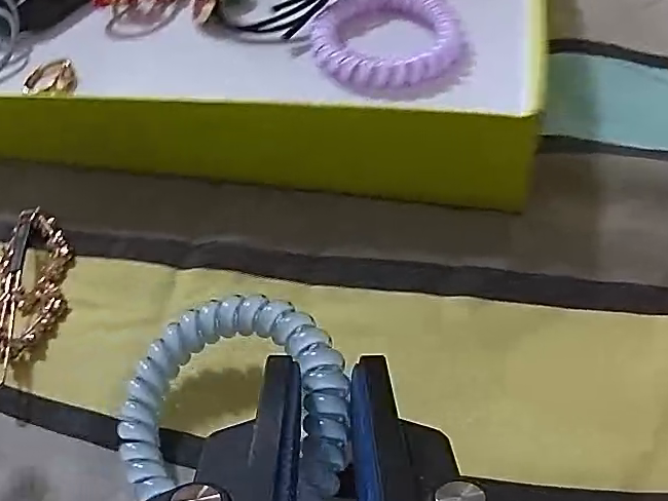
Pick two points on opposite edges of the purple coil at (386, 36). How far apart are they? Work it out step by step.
True size ≈ 5.1 cm
Opposite edges: (309, 42), (462, 32)
Apparent size = √((462 − 309)² + (42 − 32)²) = 153 px
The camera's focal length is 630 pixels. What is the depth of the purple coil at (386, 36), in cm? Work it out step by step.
Depth = focal length × true size ÷ apparent size = 630 × 5.1 ÷ 153 = 21.0 cm
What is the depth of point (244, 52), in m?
0.218
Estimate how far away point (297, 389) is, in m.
0.109
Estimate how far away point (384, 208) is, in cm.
16.7
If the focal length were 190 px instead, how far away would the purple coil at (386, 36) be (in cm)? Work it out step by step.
Depth = focal length × true size ÷ apparent size = 190 × 5.1 ÷ 153 = 6.3 cm
